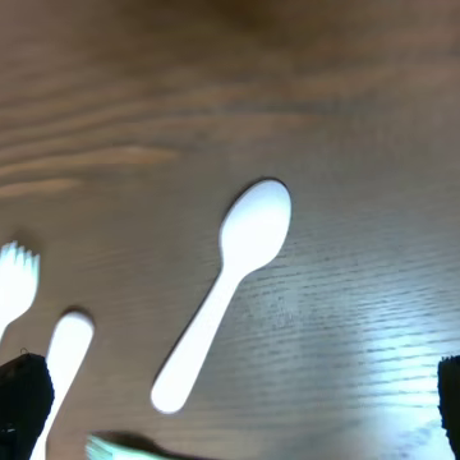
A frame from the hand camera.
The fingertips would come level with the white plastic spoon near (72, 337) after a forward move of 0.132 metres.
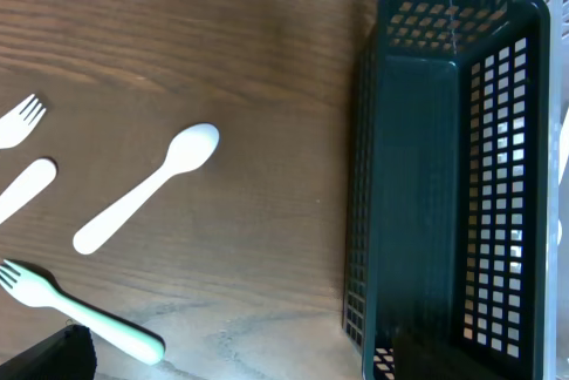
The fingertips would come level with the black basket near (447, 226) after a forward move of 0.237 metres.
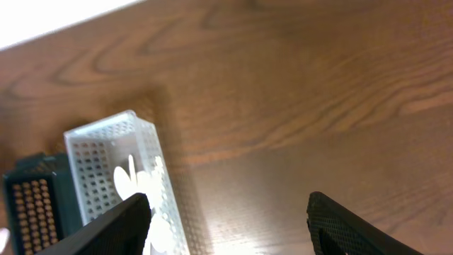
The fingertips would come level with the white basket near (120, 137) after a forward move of 0.317 metres.
